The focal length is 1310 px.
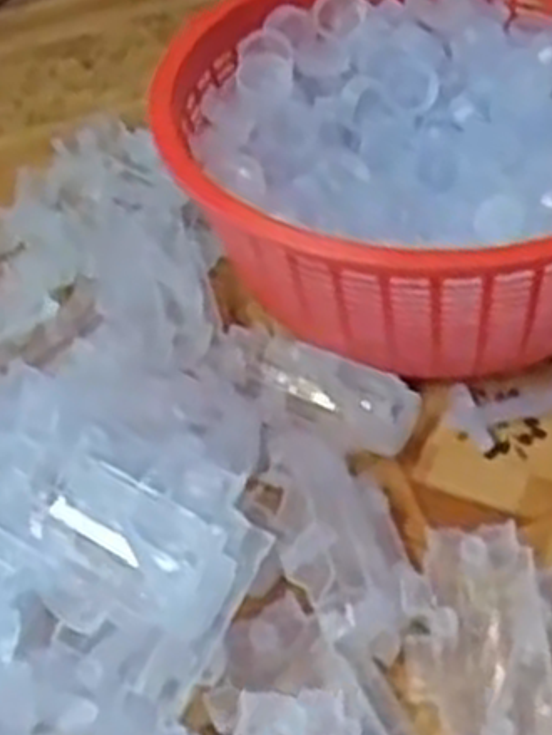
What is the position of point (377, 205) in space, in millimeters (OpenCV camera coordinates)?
(35, -56, 450)

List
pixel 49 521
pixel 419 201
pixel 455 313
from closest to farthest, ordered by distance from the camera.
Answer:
pixel 49 521 → pixel 455 313 → pixel 419 201

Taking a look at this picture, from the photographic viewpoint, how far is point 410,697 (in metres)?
0.355

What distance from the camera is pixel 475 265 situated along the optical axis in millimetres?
364

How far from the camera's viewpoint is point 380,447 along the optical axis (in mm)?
413

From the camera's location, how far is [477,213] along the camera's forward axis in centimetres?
43.0

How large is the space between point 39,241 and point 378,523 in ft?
0.597

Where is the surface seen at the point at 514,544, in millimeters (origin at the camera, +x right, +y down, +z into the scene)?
(66, 49, 375)

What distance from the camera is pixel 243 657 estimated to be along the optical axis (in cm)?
36.2

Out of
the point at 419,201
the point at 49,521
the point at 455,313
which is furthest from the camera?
the point at 419,201

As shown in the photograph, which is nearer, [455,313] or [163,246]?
[455,313]

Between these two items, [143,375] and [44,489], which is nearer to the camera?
[44,489]

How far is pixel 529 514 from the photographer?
401 mm

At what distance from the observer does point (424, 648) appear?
0.361 m

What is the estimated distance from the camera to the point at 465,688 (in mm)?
357

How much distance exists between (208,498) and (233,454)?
0.027 meters

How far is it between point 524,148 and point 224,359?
128mm

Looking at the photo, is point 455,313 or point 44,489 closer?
point 44,489

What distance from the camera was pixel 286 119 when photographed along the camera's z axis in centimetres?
46.8

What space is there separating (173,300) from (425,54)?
0.448ft

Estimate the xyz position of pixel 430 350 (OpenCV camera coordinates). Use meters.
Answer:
(0.048, -0.006, 0.413)

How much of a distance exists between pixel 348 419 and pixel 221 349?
49 millimetres

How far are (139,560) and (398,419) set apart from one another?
113mm
